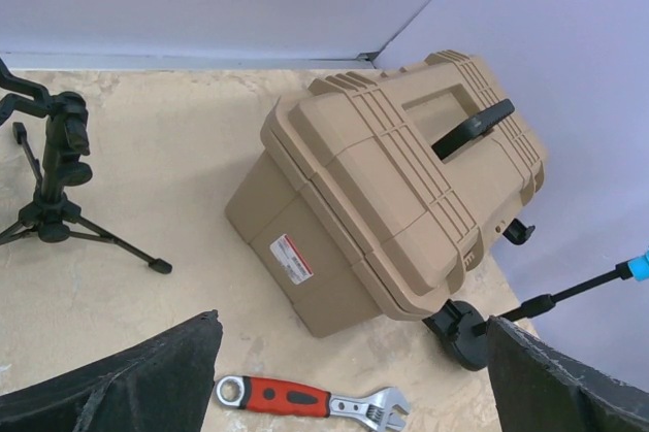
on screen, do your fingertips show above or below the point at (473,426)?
above
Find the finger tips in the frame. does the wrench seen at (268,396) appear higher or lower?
lower
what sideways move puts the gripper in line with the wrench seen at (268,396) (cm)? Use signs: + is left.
+10.7
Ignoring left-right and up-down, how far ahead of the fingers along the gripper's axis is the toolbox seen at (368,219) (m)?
0.209
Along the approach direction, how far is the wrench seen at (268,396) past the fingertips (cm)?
11.7
